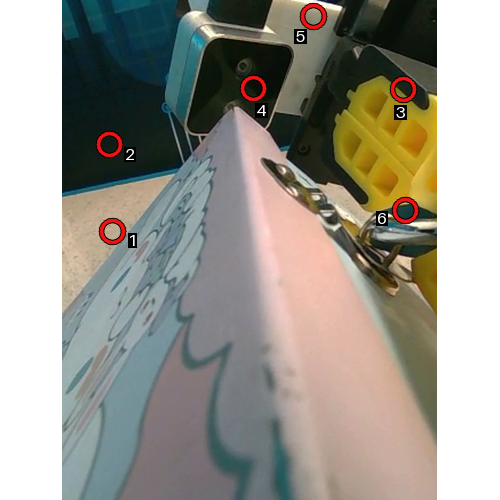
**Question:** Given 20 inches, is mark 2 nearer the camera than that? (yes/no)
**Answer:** No.

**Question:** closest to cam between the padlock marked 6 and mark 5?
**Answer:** The padlock marked 6.

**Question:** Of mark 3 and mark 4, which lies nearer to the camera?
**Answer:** Mark 3.

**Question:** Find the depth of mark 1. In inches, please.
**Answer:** 19.3 inches.

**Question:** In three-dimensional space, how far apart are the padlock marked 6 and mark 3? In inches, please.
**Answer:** 3.4 inches.

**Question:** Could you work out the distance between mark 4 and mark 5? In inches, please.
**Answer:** 1.6 inches.

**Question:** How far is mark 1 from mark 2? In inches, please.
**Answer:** 11.5 inches.

